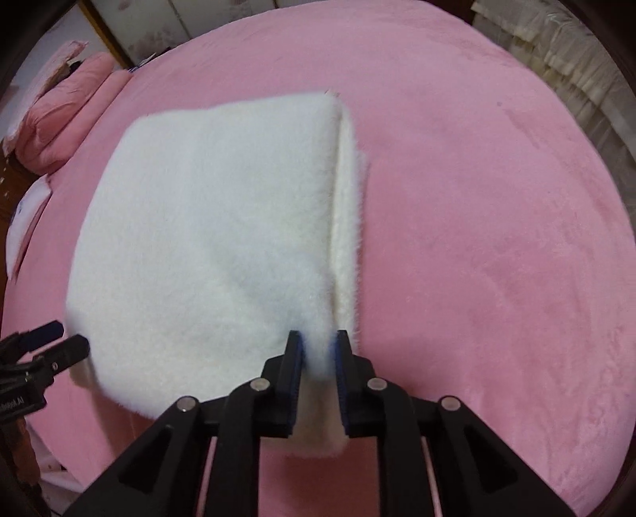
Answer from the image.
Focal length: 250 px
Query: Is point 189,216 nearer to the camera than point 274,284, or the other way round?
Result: point 274,284
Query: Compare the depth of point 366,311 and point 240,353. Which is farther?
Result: point 366,311
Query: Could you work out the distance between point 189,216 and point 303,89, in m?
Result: 0.245 m
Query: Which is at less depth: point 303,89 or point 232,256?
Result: point 232,256
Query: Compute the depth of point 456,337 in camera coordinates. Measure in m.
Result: 0.147 m
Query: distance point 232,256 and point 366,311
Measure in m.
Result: 0.095 m
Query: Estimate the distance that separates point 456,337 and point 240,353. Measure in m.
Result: 0.143 m
